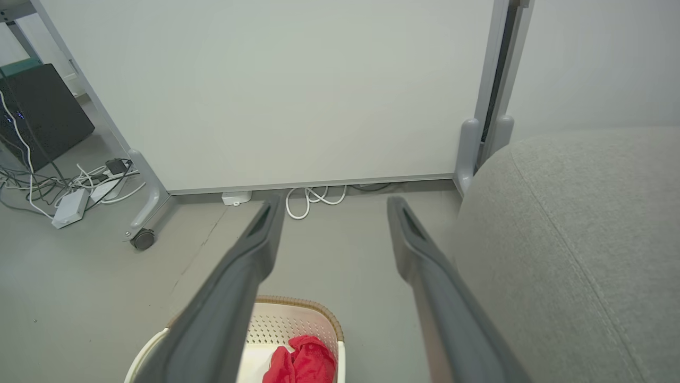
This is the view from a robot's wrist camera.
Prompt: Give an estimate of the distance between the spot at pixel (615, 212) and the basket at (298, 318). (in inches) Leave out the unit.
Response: 16.9

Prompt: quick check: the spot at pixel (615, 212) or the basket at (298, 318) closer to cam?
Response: spot at pixel (615, 212)

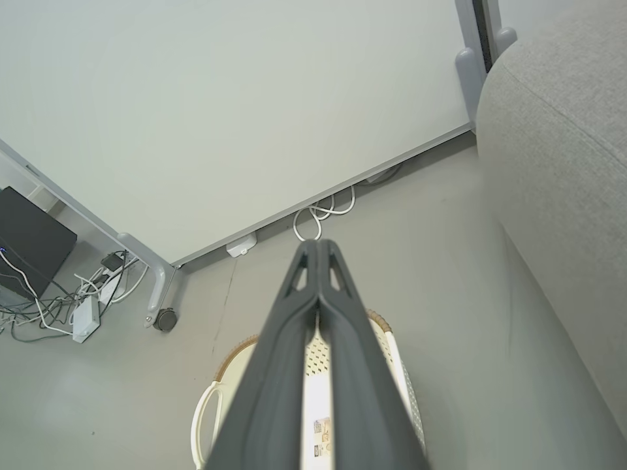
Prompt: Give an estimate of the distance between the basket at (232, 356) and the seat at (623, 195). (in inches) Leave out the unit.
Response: 19.9

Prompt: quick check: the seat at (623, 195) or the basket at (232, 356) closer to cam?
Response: seat

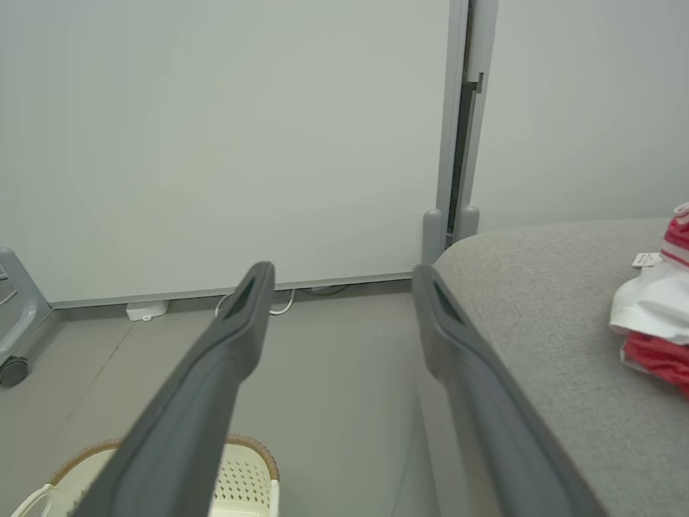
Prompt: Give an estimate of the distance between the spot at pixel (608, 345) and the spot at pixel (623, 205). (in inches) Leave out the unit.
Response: 25.5

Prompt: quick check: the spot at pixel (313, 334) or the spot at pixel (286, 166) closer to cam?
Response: spot at pixel (286, 166)

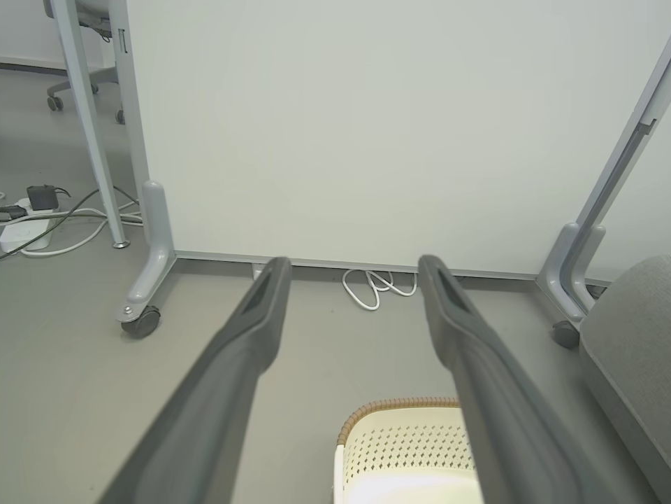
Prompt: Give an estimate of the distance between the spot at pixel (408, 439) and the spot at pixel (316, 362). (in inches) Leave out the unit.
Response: 9.7

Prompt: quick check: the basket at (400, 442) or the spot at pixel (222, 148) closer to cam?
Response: basket at (400, 442)

